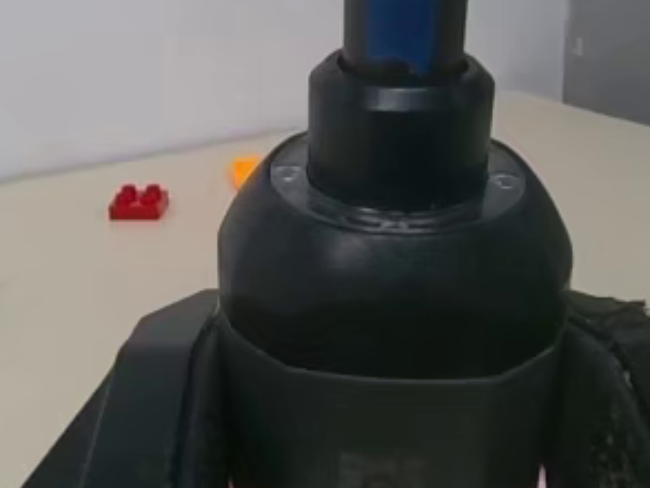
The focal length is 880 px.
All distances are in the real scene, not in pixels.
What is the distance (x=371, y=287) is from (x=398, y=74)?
0.018 meters

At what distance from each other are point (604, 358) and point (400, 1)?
0.035 m

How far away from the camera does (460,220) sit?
74 millimetres

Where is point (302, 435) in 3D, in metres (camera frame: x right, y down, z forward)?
(-0.002, 0.017, 0.078)

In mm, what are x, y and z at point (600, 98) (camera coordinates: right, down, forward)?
(251, -133, 806)

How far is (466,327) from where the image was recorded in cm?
7.2

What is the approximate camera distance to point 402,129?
0.236 feet

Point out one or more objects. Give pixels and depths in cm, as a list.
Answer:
- electric screwdriver [387,367]: 7.3 cm

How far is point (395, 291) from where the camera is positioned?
72 millimetres

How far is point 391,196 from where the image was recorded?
0.074 m

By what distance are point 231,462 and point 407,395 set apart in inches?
0.92

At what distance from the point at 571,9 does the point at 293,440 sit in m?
0.800

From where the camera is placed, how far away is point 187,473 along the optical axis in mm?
66

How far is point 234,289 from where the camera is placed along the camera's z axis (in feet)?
0.261

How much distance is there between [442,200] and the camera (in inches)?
2.94
